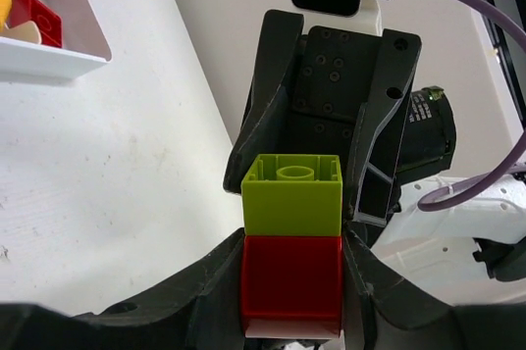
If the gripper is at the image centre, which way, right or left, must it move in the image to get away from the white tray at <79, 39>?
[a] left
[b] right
b
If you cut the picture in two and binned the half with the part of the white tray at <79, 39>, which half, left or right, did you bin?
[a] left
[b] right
a
